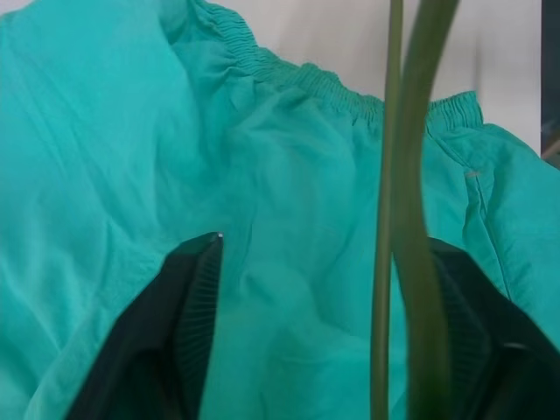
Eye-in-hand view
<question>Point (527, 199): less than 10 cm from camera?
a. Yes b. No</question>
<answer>b. No</answer>
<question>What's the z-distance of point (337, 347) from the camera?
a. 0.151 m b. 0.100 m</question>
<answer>a. 0.151 m</answer>
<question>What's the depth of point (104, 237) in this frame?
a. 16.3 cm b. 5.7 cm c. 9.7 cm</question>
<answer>a. 16.3 cm</answer>
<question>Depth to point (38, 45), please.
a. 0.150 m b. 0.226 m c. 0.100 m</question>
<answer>b. 0.226 m</answer>
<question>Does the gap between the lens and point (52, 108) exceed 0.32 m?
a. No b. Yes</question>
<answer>a. No</answer>
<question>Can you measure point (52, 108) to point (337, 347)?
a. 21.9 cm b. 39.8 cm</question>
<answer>a. 21.9 cm</answer>
